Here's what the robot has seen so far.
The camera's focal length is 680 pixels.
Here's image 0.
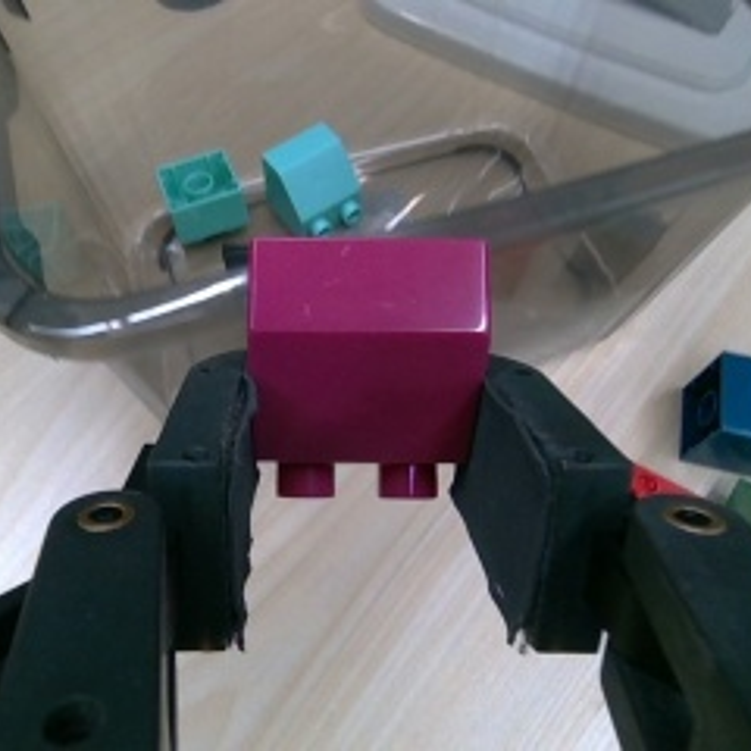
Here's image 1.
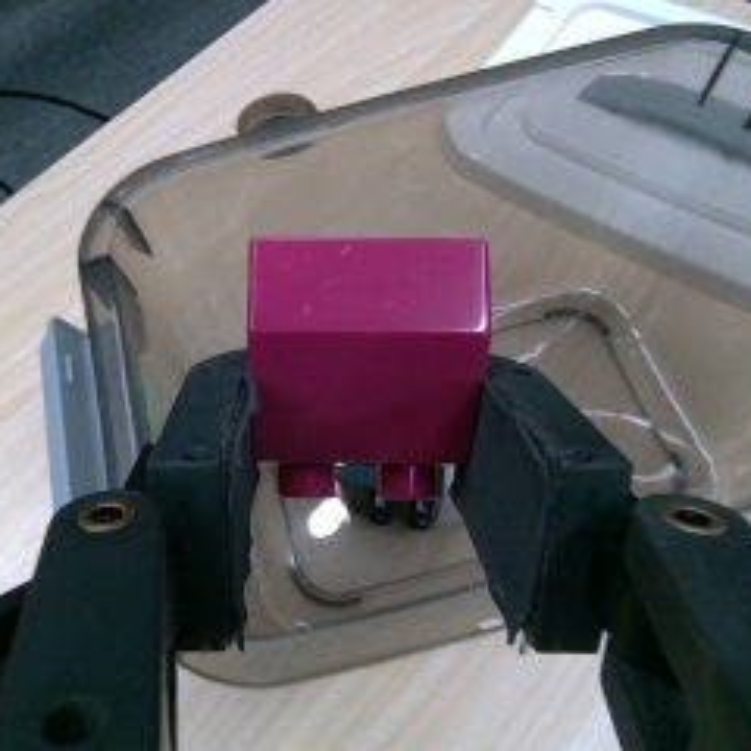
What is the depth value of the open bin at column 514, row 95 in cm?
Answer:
about 23.1 cm
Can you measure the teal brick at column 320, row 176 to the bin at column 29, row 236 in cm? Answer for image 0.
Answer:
about 14.3 cm
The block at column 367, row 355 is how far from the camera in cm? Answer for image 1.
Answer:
about 9.4 cm
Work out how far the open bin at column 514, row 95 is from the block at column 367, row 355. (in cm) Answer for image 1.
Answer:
about 17.7 cm
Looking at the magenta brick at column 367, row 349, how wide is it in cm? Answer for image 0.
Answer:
about 3.3 cm
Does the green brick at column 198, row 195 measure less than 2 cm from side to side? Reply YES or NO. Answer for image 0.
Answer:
NO
